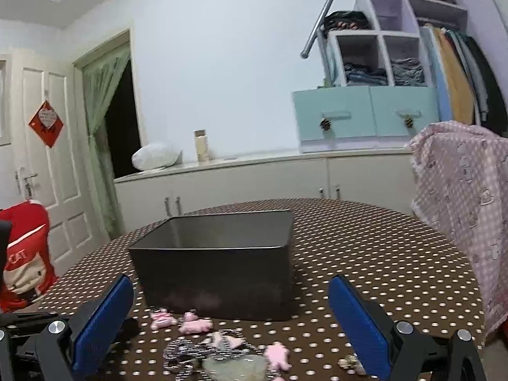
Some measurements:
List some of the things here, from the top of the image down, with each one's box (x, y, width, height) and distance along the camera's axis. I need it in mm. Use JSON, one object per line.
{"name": "green curtain", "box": [82, 44, 48, 195], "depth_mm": 1852}
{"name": "white door", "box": [10, 50, 96, 225], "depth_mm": 1631}
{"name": "red diamond door decoration", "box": [29, 101, 35, 47], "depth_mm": 1483}
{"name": "beige bottle", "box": [194, 130, 16, 33], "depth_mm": 1433}
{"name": "white plastic bag", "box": [132, 143, 48, 28], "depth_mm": 1470}
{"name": "white door", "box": [328, 154, 88, 61], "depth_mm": 875}
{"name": "black storage box", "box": [129, 210, 165, 111], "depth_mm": 176}
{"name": "small pink pig figurine", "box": [150, 308, 28, 23], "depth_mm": 192}
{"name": "small pink pig figurine", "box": [179, 319, 34, 16], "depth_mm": 180}
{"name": "small pink pig figurine", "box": [264, 342, 28, 29], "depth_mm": 142}

